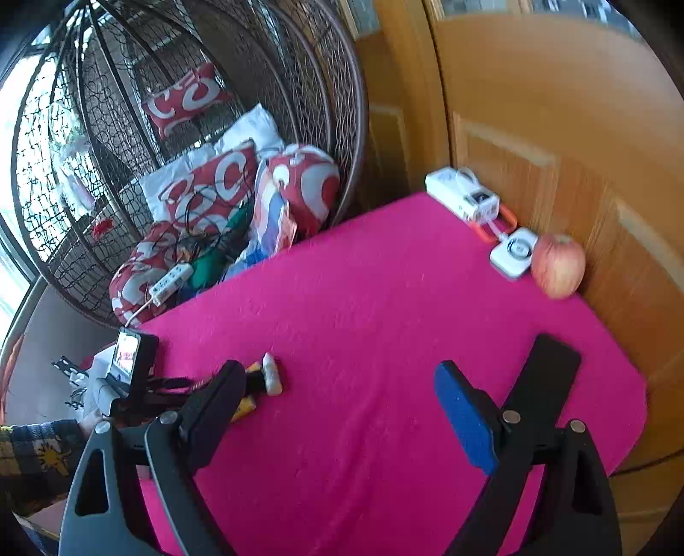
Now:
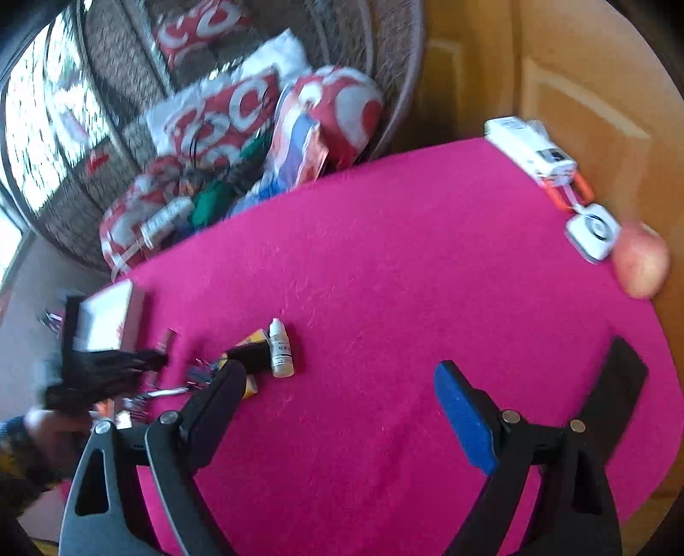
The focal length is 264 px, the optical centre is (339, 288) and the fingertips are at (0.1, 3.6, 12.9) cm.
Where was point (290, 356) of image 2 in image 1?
[279, 379]
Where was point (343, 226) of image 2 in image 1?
[315, 280]
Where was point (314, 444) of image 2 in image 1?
[299, 446]
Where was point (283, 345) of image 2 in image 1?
[273, 371]
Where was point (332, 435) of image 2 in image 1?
[311, 435]
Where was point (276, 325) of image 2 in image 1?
[268, 357]
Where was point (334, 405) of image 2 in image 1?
[312, 412]
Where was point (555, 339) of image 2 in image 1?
[486, 343]
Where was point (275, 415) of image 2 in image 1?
[268, 426]
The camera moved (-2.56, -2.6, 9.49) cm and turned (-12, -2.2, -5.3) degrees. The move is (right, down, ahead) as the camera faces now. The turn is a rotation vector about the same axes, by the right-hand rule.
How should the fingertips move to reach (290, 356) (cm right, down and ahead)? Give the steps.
In image 1: (279, 379)
Lens distortion: too large to triangulate
Depth ≈ 24.8 cm
Right of the camera ≈ -4.7 cm
Down from the camera ≈ 6.6 cm
From the fingertips = (right, down, depth) − fingertips = (-4.7, 6.6, 24.8) − (0.1, 3.6, 12.9) = (-4.8, 3.0, 11.9) cm
Between the fingers? no
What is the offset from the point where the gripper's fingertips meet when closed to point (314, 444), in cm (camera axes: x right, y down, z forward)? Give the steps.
In image 1: (299, 446)
Lens distortion: large, but it has little effect on this depth
With the camera's turn undone = (299, 446) rotated by (12, 2.2, 5.3) degrees = (302, 374)
Parallax in y = 374 − 444 = -70 px
Pixels from centre = 374 − 288 = 86 px
Depth = (focal length × move down − pixels from centre × move ahead) / parallax = (264 × (-2.6) − 86 × 9.49) / (-70) = (-686.4 − 816.14) / (-70) = -1502.54 / (-70) = 21.5 cm
Right of the camera ≈ -2.3 cm
Down from the camera ≈ 14.5 cm
From the fingertips = (right, down, depth) − fingertips = (-2.3, 14.5, 21.5) − (0.1, 3.6, 12.9) = (-2.4, 10.9, 8.6) cm
Between the fingers? no
